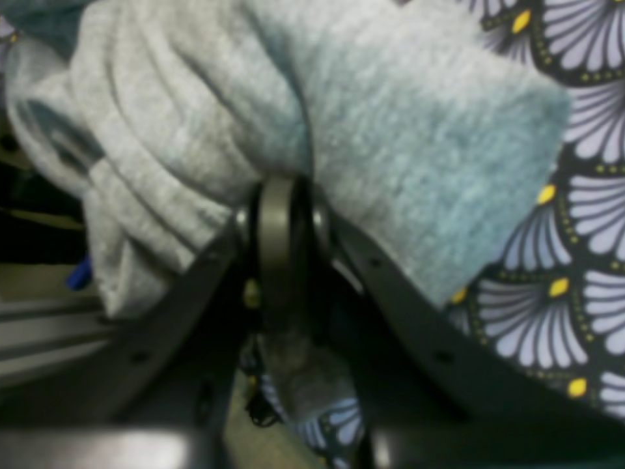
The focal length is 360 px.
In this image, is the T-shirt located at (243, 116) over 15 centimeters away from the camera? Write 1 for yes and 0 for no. 0
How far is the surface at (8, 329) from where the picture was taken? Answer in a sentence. The distance between the lens and the surface at (8, 329) is 21 centimeters.
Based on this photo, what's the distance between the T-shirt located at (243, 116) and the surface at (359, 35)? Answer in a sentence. The 3D distance between the T-shirt located at (243, 116) and the surface at (359, 35) comes to 4 centimeters.
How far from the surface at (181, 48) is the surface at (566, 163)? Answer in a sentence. Taking depth into account, the surface at (566, 163) and the surface at (181, 48) are 13 centimeters apart.
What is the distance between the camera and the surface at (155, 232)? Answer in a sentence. The range from the camera to the surface at (155, 232) is 14 centimeters.
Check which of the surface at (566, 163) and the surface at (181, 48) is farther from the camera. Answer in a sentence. Comparing how far the surface at (566, 163) and the surface at (181, 48) are from the camera, the farther is the surface at (181, 48).
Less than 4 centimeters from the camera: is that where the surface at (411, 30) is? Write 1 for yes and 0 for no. 0
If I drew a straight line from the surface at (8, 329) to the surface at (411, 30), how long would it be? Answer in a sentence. The straight-line distance between the surface at (8, 329) and the surface at (411, 30) is 26 centimeters.
